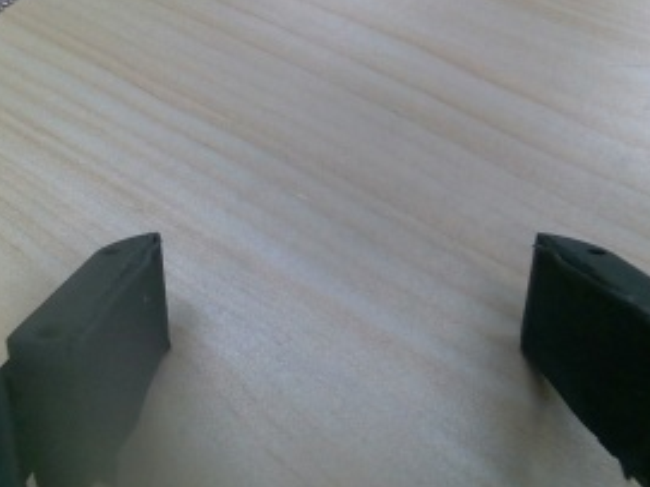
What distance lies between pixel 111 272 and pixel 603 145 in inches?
4.66

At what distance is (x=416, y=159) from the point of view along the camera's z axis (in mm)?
127

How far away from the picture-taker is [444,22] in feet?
0.496

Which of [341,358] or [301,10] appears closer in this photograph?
[341,358]

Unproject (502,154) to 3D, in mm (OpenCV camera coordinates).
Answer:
(43, -22, 129)

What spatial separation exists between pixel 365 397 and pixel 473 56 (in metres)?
0.099

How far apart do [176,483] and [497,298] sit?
72mm

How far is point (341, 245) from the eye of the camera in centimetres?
11.5

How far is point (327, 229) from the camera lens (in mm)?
116

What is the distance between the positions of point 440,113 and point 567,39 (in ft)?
0.160

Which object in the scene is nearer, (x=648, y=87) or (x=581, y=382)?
(x=581, y=382)

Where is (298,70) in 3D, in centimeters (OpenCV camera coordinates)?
(-0.7, -4.7, 14.0)

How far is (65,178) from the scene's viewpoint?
0.120 meters

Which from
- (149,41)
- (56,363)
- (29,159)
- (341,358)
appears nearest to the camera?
(56,363)

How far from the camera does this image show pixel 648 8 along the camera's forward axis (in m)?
0.158

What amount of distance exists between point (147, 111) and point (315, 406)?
0.085m

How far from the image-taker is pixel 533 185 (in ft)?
0.408

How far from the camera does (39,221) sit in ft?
0.375

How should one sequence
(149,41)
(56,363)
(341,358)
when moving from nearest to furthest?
(56,363), (341,358), (149,41)

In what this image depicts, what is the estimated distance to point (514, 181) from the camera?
4.91 inches

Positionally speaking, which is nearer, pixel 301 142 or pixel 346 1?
pixel 301 142

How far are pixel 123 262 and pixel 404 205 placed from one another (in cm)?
6.6

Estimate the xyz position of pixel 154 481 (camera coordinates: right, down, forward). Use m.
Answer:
(-0.030, 0.042, 0.090)
